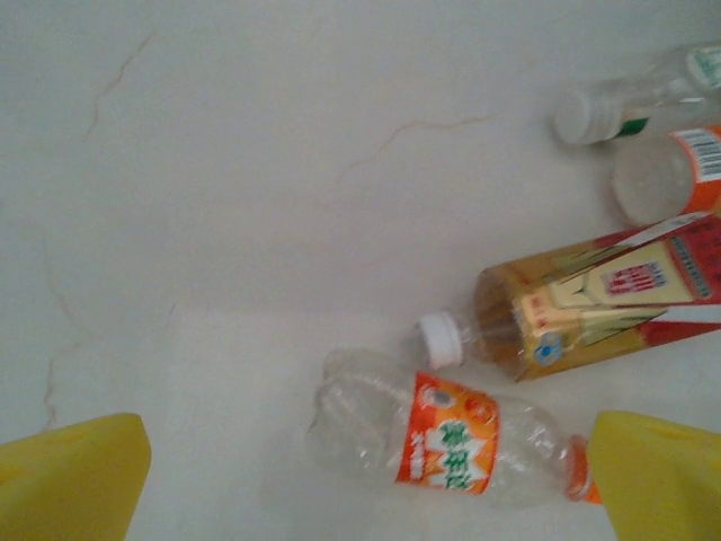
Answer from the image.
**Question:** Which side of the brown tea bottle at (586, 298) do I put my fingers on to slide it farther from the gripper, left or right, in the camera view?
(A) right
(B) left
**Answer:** (B)

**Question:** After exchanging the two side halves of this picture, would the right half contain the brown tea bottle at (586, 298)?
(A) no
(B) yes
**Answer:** (A)

